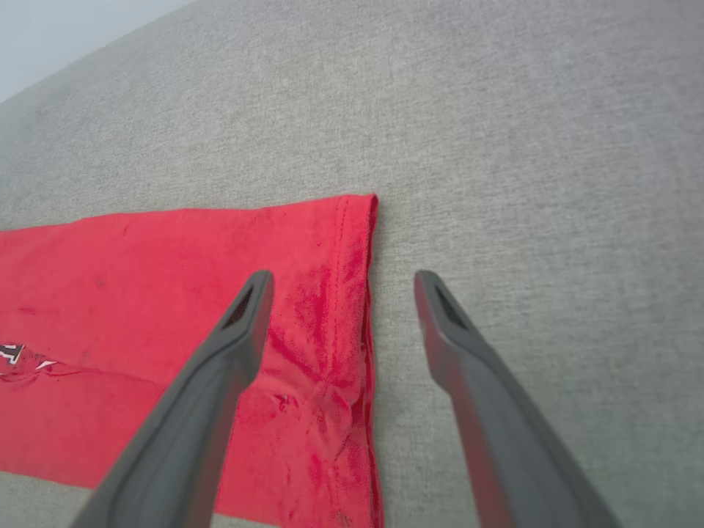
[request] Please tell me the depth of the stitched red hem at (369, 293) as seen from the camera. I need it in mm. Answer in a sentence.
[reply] The stitched red hem at (369, 293) has a depth from the camera of 167 mm.
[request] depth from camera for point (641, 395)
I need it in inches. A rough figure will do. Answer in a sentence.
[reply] The estimated depth of point (641, 395) from the camera is 5 in.
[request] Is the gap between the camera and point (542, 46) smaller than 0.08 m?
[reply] Nope
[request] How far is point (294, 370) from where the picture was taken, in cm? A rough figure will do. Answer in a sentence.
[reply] From where the picture was taken, point (294, 370) is about 16 cm away.
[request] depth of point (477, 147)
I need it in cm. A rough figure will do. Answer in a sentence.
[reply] The camera sees point (477, 147) at a depth of 17 cm.
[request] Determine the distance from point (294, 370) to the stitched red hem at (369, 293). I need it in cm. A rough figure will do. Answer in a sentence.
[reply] The actual distance between point (294, 370) and the stitched red hem at (369, 293) is close to 5 cm.
